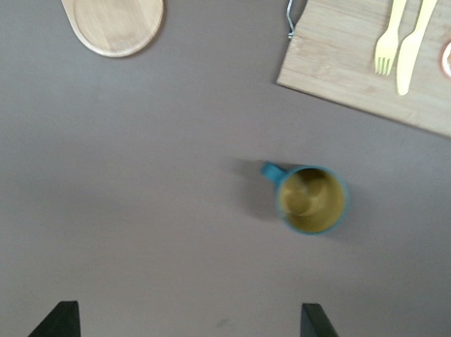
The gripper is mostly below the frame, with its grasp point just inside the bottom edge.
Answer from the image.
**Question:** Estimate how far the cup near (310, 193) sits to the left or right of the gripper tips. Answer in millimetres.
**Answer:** It's 147 mm right.

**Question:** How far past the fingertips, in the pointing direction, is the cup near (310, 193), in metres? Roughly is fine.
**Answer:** That'd be 0.37 m.

